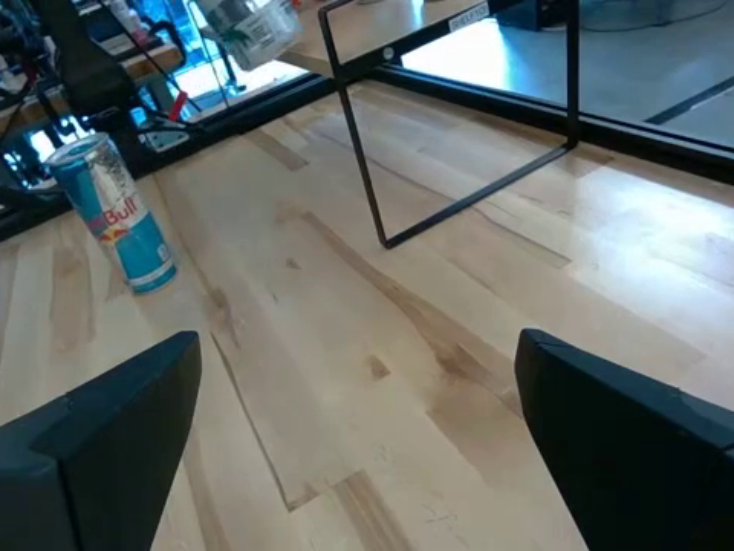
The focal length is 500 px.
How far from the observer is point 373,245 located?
41.1cm

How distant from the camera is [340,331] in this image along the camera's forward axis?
340mm

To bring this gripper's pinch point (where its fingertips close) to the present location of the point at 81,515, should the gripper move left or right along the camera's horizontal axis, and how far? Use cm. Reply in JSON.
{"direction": "left", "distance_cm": 3.4}

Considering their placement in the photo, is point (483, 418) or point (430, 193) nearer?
point (483, 418)

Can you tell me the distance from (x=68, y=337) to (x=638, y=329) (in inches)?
16.99

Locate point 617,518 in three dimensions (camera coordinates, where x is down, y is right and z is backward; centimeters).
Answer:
(4.0, 4.1, -8.5)

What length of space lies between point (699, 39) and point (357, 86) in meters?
2.025

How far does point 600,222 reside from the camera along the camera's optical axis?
1.207ft

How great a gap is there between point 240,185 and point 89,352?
0.260 m

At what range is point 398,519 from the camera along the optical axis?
23.4 cm

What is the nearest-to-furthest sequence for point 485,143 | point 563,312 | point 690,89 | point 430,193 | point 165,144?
point 563,312, point 430,193, point 485,143, point 165,144, point 690,89

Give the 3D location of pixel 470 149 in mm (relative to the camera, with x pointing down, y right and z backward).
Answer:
(-124, 100, -500)

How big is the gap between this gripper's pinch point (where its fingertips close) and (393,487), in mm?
162

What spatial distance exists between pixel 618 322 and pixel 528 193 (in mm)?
152

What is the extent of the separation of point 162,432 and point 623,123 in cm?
46.2

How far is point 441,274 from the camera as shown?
363mm

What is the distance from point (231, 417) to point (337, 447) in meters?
0.075

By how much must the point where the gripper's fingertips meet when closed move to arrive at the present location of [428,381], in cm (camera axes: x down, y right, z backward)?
(4.3, 3.6, -18.3)

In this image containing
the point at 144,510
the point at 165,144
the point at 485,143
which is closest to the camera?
the point at 144,510

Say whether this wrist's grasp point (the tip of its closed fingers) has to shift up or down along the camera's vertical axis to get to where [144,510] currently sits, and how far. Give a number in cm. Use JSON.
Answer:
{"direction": "down", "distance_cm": 1.8}

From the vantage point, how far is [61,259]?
1.749 feet

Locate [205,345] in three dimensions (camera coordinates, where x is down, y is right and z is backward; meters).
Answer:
(0.052, -0.121, -0.362)

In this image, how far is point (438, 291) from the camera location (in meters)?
0.350

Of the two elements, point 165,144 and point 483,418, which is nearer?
point 483,418

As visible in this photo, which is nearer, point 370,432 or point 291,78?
point 370,432

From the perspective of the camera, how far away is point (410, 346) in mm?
316

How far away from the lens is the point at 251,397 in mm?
312
